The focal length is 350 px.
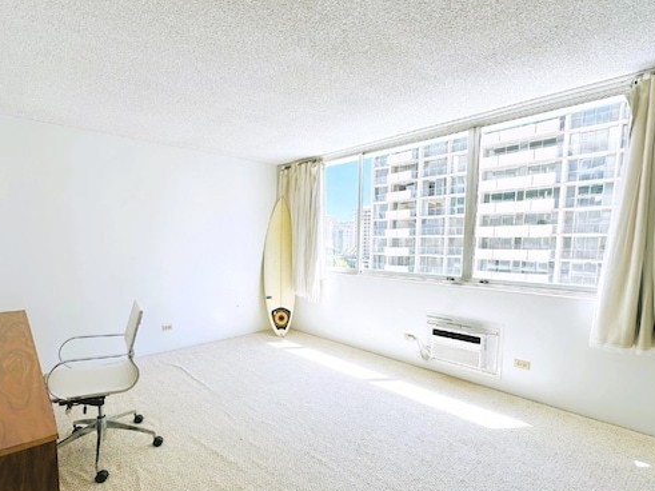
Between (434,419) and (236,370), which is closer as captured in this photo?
(434,419)

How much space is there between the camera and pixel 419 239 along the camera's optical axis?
380 cm

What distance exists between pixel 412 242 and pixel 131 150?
124 inches

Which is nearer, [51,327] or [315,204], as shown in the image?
[51,327]

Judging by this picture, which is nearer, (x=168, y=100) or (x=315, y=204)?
(x=168, y=100)

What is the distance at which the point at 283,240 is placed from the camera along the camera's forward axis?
4954 millimetres

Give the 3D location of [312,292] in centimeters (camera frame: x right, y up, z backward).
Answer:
(-22, -64, -457)

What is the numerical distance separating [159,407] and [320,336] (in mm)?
2465

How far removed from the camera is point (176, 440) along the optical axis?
2.15 metres

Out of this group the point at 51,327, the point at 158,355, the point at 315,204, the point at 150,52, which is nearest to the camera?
the point at 150,52

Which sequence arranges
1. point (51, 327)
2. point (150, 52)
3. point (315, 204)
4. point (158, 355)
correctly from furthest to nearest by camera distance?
point (315, 204) → point (158, 355) → point (51, 327) → point (150, 52)

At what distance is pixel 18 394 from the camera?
1237 mm

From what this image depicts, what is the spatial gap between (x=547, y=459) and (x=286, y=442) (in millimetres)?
1627

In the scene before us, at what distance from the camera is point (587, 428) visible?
101 inches

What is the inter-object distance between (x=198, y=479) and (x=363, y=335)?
2.66 meters

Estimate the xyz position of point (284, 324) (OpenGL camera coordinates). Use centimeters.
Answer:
(-61, -112, -474)

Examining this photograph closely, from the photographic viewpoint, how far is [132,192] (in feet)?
11.9

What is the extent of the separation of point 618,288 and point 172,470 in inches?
121

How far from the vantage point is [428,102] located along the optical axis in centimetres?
290

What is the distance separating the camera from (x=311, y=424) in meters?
2.45

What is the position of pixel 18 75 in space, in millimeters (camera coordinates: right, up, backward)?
(-2033, 1104, -2228)

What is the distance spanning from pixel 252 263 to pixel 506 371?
3.21 m

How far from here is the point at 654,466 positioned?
2154 mm
